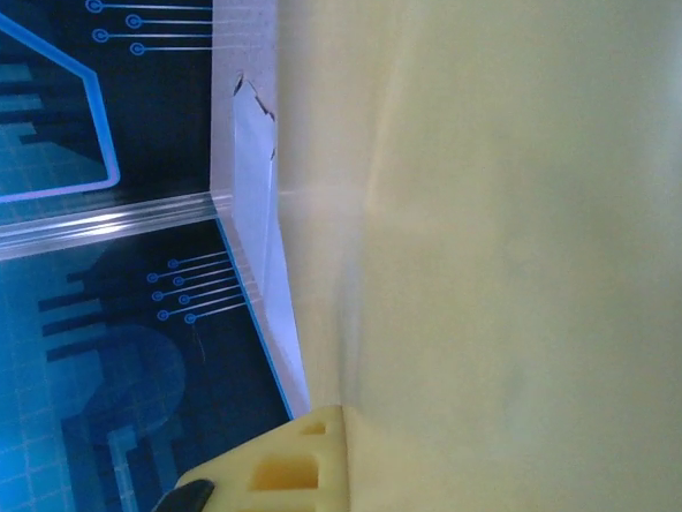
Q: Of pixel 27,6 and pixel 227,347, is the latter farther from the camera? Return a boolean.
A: True
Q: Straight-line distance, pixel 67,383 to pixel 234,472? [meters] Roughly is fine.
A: 0.72 m
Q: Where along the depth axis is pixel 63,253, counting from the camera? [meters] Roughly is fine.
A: 0.76 m
